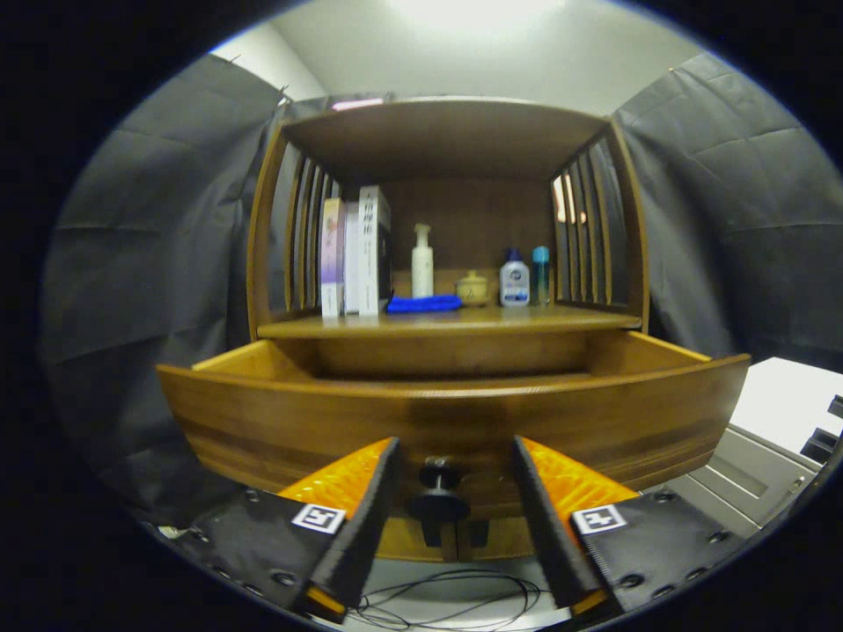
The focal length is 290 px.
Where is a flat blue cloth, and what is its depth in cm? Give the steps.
Position in the image: (423, 304)
Opposite edges: (386, 306), (462, 303)
Size in the image = √((462 - 386)² + (306 - 303)²) = 76 px
True size ≈ 13.7 cm
Distance = focal length · true size / size in the image = 290 · 13.7 / 76 = 52.3 cm
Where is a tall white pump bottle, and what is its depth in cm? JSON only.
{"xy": [421, 261], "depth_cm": 55.9}
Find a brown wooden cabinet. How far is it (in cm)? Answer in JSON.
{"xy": [449, 140], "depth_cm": 42.4}
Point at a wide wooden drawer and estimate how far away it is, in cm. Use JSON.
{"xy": [458, 422], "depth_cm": 16.3}
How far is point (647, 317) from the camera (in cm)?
33.8
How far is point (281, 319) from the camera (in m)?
0.389
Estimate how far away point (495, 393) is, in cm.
16.0
